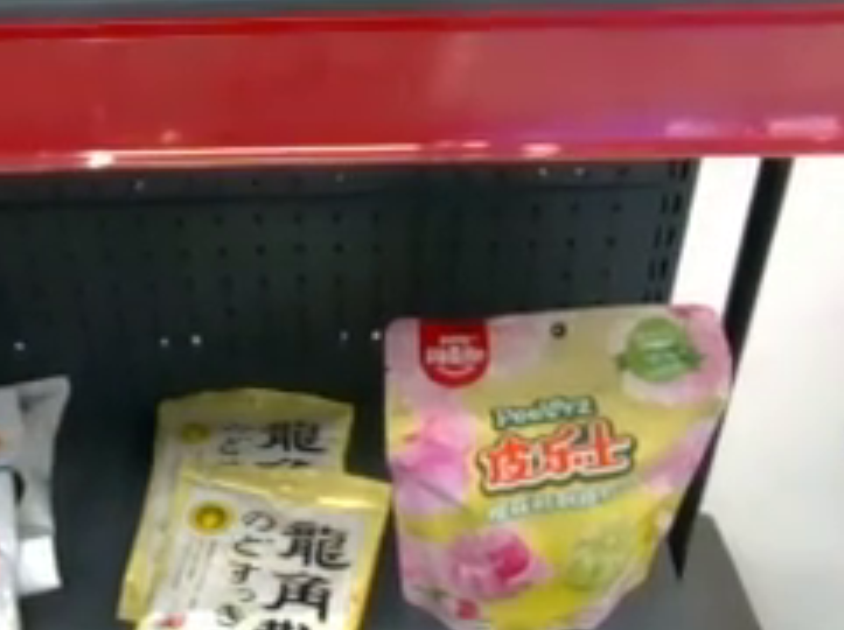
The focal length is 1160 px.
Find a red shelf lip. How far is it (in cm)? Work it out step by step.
Pixel: (537, 85)
Edges: (113, 23), (117, 166)
Span in the image = sqrt((117 - 113)^2 + (166 - 23)^2) = 143 px
Actual span ≈ 3.8 cm
Distance = focal length * actual span / span in the image = 1160 * 3.8 / 143 = 30.8 cm
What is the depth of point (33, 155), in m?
0.33
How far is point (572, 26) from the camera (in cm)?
31.1
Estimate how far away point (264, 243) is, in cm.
72.7
